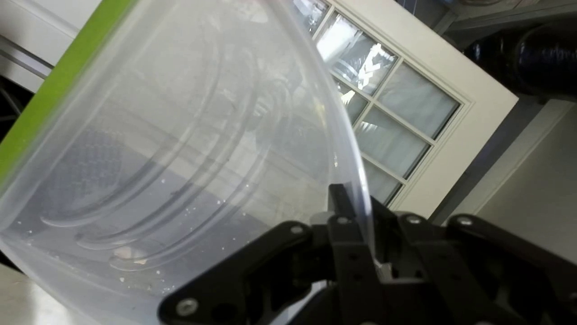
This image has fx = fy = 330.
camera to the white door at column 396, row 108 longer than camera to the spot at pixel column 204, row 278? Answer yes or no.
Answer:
Yes.
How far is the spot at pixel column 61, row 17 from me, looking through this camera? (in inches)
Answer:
Roughly 43.1 inches.
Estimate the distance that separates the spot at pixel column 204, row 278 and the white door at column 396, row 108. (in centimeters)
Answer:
Roughly 126.1 centimeters.
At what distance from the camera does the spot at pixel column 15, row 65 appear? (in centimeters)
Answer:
Roughly 118.5 centimeters.
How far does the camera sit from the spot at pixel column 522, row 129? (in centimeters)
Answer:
Roughly 176.1 centimeters.
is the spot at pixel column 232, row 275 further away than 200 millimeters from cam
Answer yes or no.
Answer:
No.
